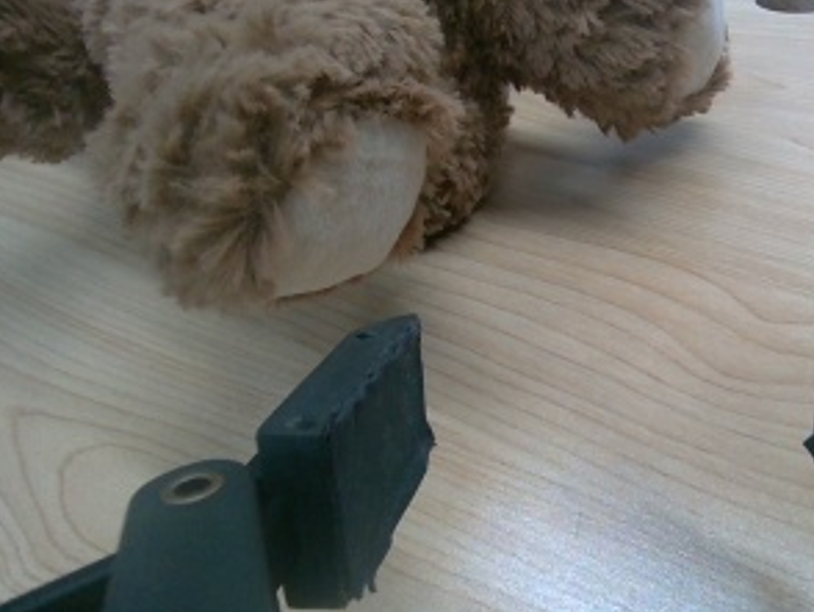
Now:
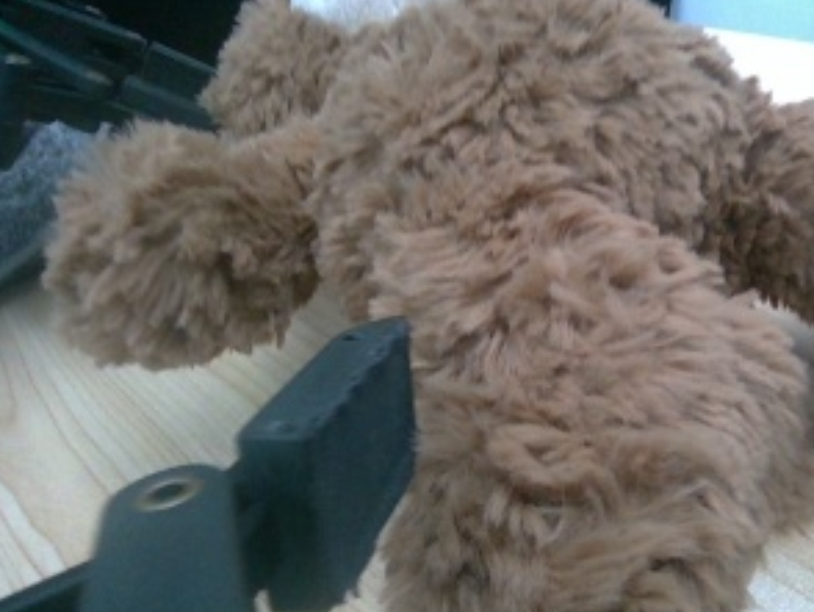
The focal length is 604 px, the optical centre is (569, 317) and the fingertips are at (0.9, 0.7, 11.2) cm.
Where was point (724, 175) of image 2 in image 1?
out of view
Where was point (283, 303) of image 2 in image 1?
[69, 102]
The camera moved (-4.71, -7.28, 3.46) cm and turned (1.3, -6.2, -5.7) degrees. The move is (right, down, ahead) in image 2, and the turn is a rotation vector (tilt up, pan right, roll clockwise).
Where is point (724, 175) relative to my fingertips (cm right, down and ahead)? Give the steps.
In image 1: out of view, so can't triangulate
Depth by eye: about 17.0 cm
Right of the camera = (x - centre x) * depth / focal length = (724 - 569) * 17.0 / 604 = 4.4 cm
Down from the camera = (y - centre y) * depth / focal length = (175 - 317) * 17.0 / 604 = -4.0 cm
From the fingertips = (right, down, depth) - fingertips = (4.4, -4.0, 17.0) - (0.9, 0.7, 11.2) = (3.5, -4.7, 5.8) cm
If I closed now, would that point be between the fingertips? no
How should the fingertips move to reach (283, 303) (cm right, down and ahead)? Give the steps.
In image 1: (69, 102)
Lens distortion: small
Corrected for the turn = (69, 102) rotated by (-1.3, 6.2, 5.7) degrees = (194, 91)
Parallax in y = 91 - 303 = -212 px
Pixels from centre = 91 - 317 = -226 px
Depth = (focal length * move down - pixels from centre * move ahead) / parallax = (604 * (-7.28) - (-226) * 3.46) / (-212) = (-4397.12 - (-781.96)) / (-212) = -3615.16 / (-212) = 17.1 cm
Right of the camera = (x - centre x) * depth / focal length = (283 - 569) * 17.1 / 604 = -8.1 cm
Down from the camera = (y - centre y) * depth / focal length = (303 - 317) * 17.1 / 604 = -0.4 cm
From the fingertips = (right, down, depth) - fingertips = (-8.1, -0.4, 17.1) - (0.9, 0.7, 11.2) = (-9.0, -1.1, 5.9) cm
If I closed now, would that point be between the fingertips? no
